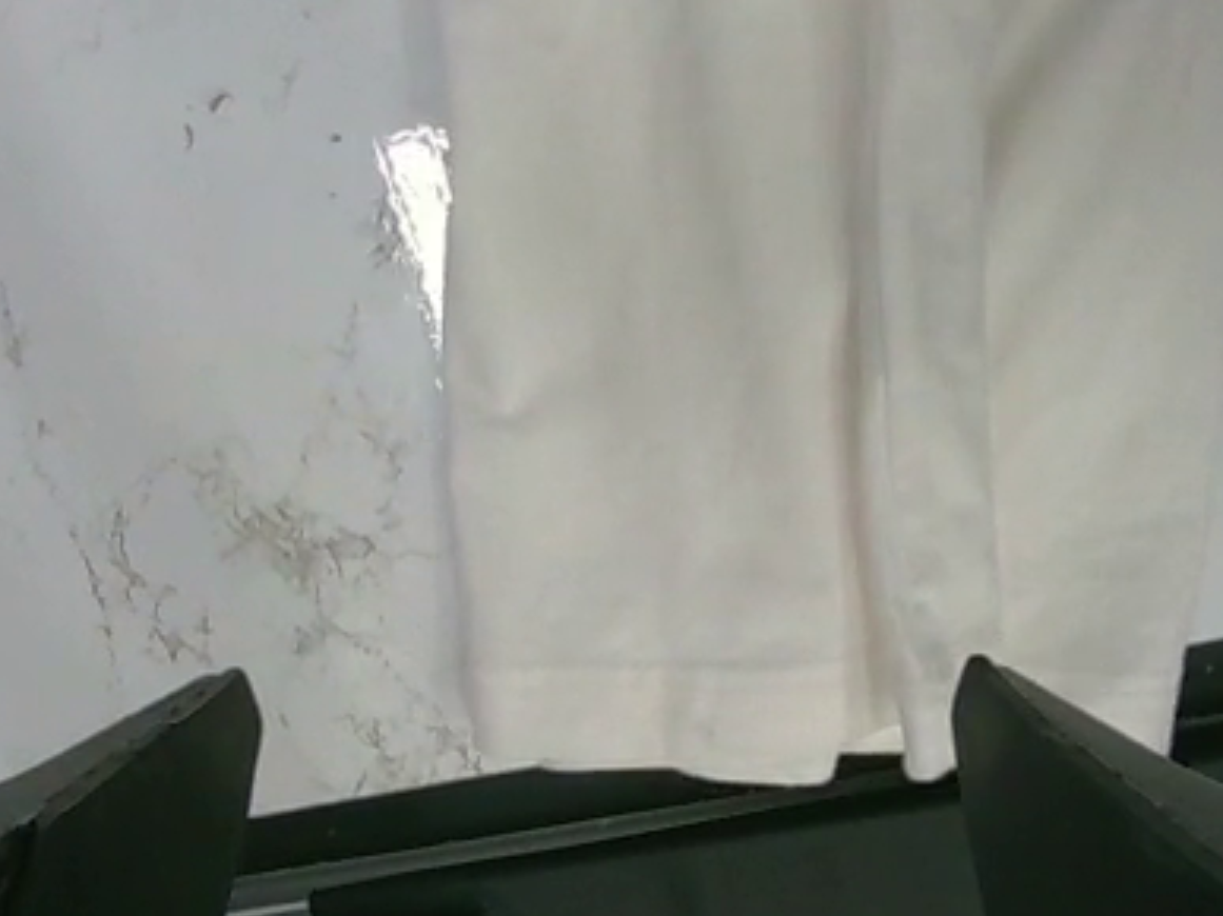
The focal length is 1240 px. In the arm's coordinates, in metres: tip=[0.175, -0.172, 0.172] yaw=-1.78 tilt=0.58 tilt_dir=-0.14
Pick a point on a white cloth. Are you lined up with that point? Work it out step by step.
White cloth: pixel (842, 80)
Spot straight below the gripper: (635, 425)
Gap right in the image: about 0.047 m
Gap up in the image: about 0.079 m
Image right, in the arm's axes = (cos(yaw), sin(yaw)) = (cos(-1.78), sin(-1.78)) = (-0.208, -0.978)
Image up, in the arm's axes = (-sin(yaw), cos(yaw)) = (0.978, -0.208)
Move = gap right * image right + gap up * image up = 0.047 * (-0.208, -0.978) + 0.079 * (0.978, -0.208) = (0.067, -0.062) m
Goal = tip + move = (0.175, -0.172) + (0.067, -0.062) = (0.242, -0.234) m
Distance to move = sqrt(0.067^2 + (-0.062)^2) = 0.091 m
Lined up (within 0.02 m)? 0.091 >= 0.02, so no
